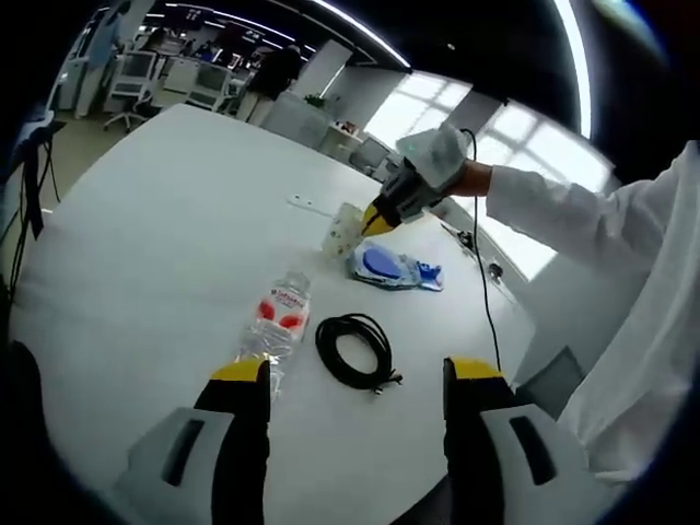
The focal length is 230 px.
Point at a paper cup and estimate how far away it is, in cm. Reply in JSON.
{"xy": [343, 237], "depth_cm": 36.1}
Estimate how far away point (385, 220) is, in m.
0.331
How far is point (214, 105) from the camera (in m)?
1.680
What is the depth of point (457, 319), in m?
0.559
